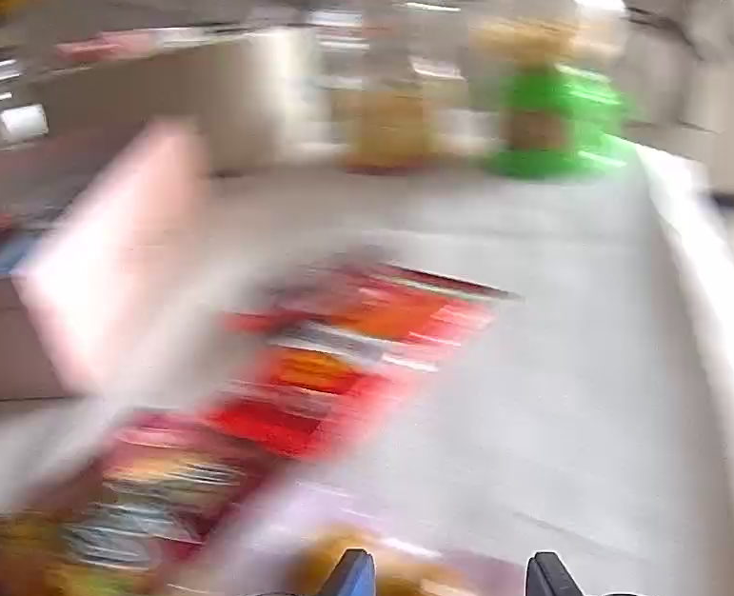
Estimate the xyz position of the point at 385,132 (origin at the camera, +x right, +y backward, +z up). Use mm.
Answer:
(11, -477, 113)

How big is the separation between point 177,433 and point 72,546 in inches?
2.70

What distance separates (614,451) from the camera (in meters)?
0.23

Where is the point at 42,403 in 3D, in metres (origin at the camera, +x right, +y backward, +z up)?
(-0.157, -0.313, -0.045)

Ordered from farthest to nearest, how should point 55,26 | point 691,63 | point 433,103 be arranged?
point 55,26 > point 691,63 > point 433,103

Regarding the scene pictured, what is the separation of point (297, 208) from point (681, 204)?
0.771ft

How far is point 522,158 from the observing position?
44.9 centimetres

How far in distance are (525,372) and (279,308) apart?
125 millimetres

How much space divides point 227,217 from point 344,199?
0.08 meters

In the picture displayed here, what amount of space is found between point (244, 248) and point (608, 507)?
270mm

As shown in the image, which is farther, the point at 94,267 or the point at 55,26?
the point at 55,26

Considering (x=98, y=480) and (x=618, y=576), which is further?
(x=98, y=480)

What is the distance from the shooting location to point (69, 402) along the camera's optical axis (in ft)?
1.02

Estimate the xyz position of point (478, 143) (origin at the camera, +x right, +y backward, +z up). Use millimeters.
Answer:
(80, -515, 116)

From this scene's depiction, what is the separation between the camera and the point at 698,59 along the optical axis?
4.477ft

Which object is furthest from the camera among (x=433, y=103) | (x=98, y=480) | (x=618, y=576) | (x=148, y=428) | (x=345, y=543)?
(x=433, y=103)

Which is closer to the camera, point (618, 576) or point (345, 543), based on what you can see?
point (618, 576)

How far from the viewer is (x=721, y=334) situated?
0.27 metres

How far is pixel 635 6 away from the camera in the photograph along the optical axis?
149.6cm

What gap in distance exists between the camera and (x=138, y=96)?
0.50 meters

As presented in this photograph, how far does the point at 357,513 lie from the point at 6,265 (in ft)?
0.88

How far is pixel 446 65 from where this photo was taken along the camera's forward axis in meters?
0.47

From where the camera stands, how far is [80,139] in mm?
451
